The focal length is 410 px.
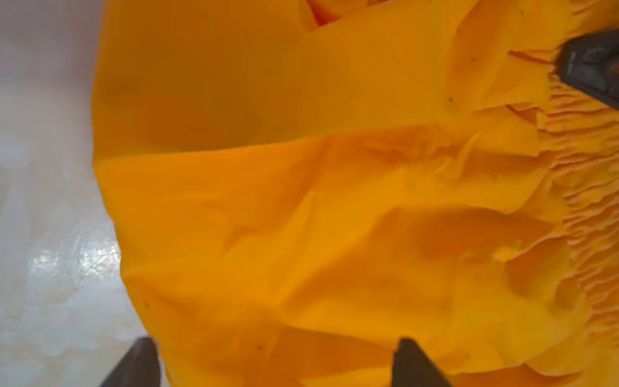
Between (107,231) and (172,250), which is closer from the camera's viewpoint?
(172,250)

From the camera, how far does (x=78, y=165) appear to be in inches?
6.34

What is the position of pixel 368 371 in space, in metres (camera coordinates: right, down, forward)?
(0.024, 0.071, 0.196)

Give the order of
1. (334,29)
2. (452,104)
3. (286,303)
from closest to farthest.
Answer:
1. (334,29)
2. (452,104)
3. (286,303)

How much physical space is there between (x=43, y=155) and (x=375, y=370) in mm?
164

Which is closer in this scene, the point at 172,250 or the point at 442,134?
the point at 172,250

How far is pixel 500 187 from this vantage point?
18.5 cm

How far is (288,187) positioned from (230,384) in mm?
78

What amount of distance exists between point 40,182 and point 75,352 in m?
0.08

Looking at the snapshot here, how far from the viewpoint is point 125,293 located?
187 millimetres

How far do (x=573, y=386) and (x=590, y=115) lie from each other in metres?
0.14

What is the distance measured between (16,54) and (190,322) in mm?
115

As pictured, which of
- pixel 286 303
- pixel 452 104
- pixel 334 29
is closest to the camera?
pixel 334 29

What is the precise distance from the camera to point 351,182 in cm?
16.5

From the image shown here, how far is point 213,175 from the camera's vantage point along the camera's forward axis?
0.14m

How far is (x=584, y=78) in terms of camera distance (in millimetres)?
144

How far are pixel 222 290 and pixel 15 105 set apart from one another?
0.339ft

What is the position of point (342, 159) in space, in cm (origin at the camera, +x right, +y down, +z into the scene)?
(1.2, -1.3, 16.2)

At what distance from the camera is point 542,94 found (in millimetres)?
167

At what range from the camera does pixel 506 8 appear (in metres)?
0.14

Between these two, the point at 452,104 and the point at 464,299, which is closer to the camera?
the point at 452,104

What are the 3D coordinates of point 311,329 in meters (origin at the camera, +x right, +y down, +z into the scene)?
(0.000, 0.052, 0.184)

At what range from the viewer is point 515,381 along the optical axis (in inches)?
8.98
